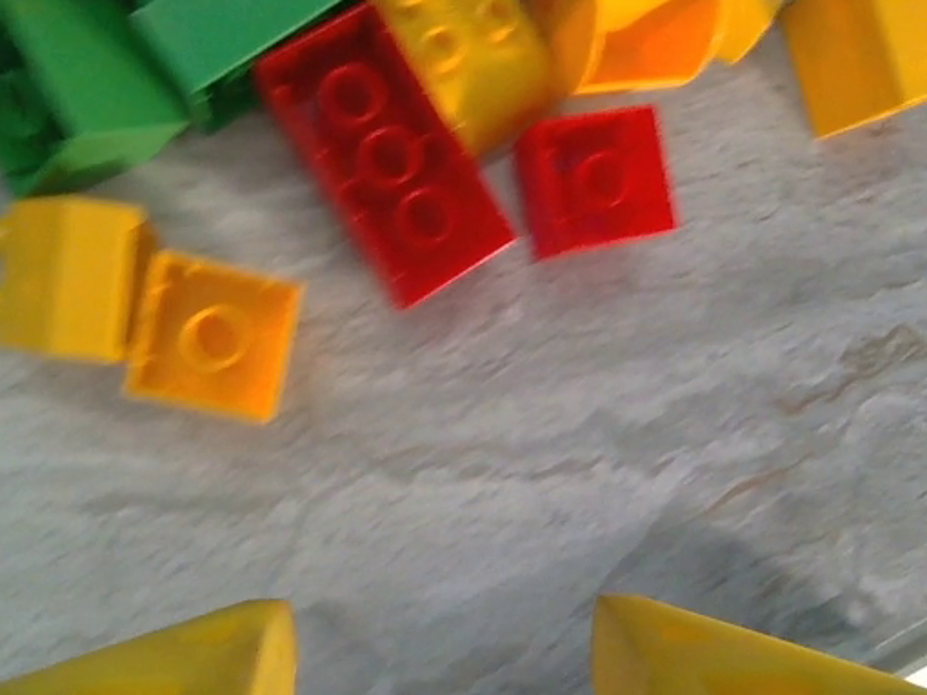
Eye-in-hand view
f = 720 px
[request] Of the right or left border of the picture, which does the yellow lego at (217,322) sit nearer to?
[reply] left
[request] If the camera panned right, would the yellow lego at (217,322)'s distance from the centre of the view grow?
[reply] yes
